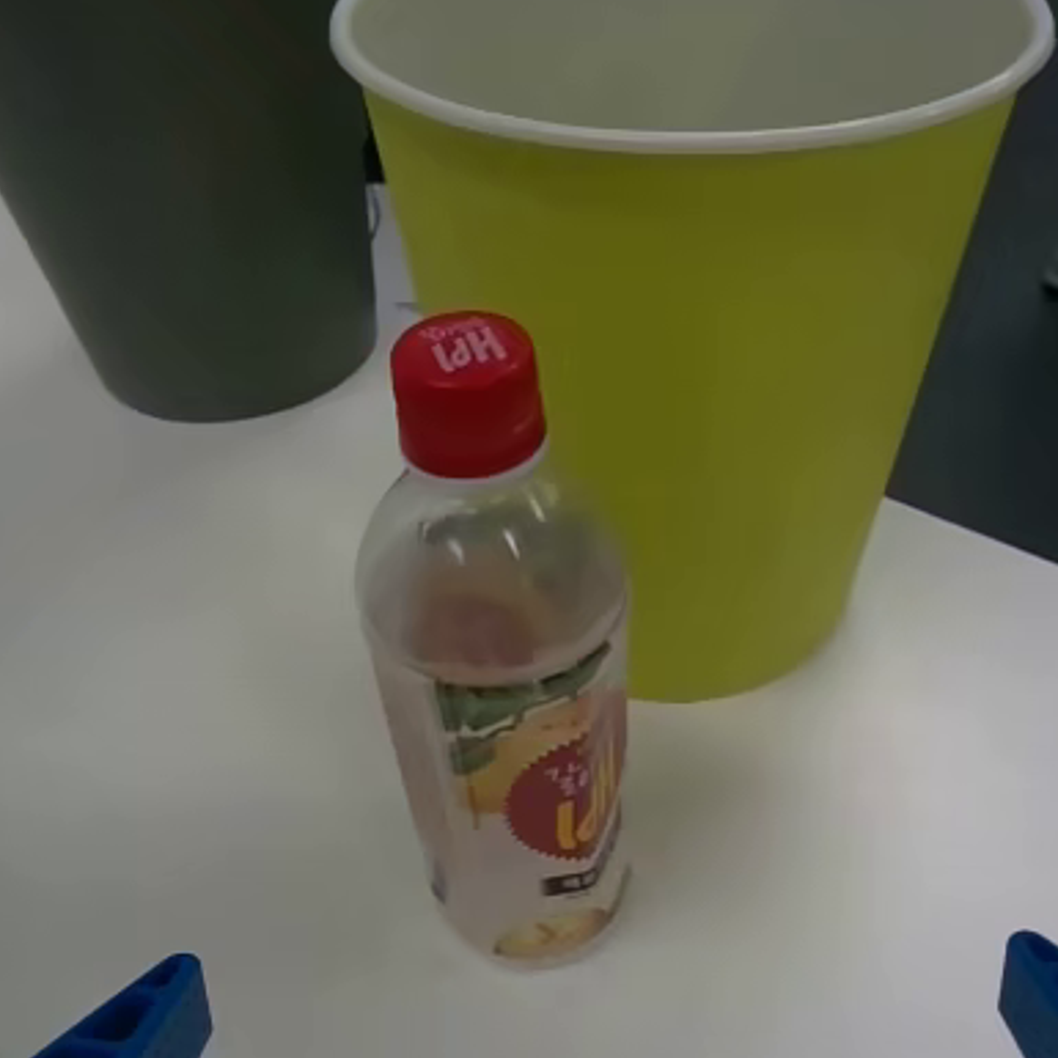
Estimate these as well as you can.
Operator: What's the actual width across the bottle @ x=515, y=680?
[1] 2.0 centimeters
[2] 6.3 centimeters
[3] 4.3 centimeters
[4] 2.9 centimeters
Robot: [2] 6.3 centimeters
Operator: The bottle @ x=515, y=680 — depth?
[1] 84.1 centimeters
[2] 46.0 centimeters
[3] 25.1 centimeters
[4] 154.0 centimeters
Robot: [3] 25.1 centimeters
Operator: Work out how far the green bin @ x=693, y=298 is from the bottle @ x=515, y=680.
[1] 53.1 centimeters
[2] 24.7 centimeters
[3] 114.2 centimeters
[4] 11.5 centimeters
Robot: [4] 11.5 centimeters
